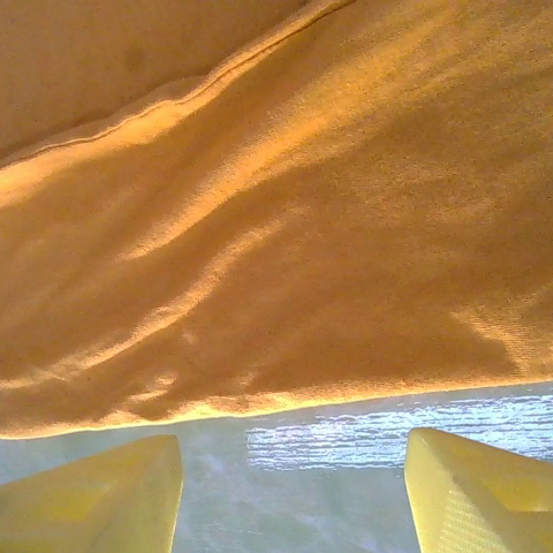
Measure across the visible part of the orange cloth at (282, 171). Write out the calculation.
True span ~ 12.6 cm
Endpoints: (282, 23), (282, 408)
Span in pixels = 408 - 23 = 385 px
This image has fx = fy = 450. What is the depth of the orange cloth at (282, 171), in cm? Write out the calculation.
Depth = focal length * true span / span in pixels = 450 * 12.6 / 385 = 14.7 cm
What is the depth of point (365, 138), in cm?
13.9
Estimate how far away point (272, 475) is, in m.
0.18
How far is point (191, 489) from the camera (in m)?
0.20
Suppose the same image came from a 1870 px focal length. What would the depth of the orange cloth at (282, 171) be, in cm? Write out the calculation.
Depth = focal length * true span / span in pixels = 1870 * 12.6 / 385 = 61.2 cm
